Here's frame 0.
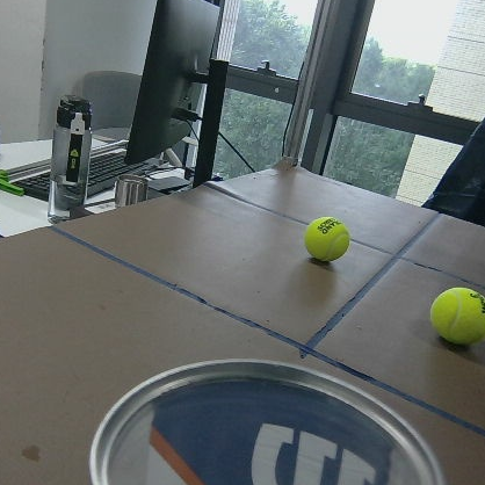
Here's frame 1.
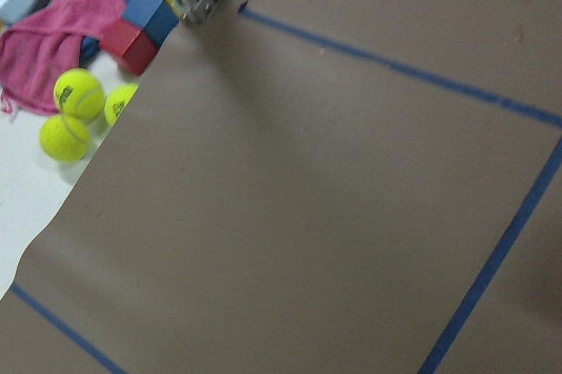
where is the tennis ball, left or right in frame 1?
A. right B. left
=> B.
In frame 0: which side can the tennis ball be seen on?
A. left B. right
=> B.
